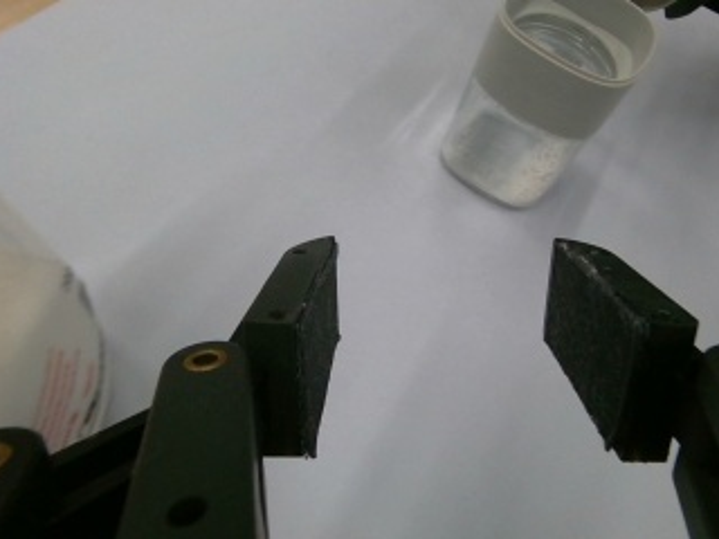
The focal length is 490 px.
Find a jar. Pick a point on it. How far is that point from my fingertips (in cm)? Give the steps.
Where the fingertips would meet: pixel (439, 278), depth: about 11.2 cm
Jar: pixel (542, 102), depth: about 22.9 cm
Ahead = object depth - fingertip depth = 22.9 - 11.2 = 11.7 cm
Right of the fingertips: about 5.9 cm
Down from the fingertips: about -8.1 cm
Total distance = sqrt(ahead^2 + right^2 + down^2) = sqrt(11.7^2 + 5.9^2 + (-8.1)^2) = 15.4 cm
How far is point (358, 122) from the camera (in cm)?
31.2
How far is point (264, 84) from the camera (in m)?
0.311
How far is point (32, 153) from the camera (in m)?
0.258
